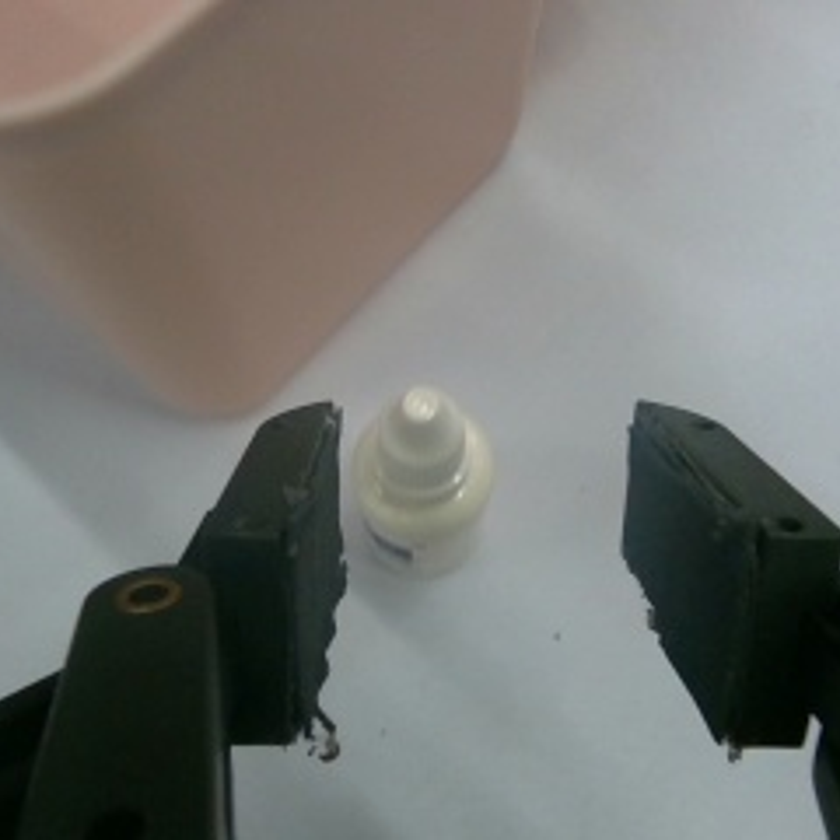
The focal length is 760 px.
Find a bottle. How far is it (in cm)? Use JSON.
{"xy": [425, 505], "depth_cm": 15.2}
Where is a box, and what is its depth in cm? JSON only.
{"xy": [204, 194], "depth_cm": 13.6}
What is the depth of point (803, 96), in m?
0.259
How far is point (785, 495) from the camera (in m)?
0.077
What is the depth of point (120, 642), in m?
0.062
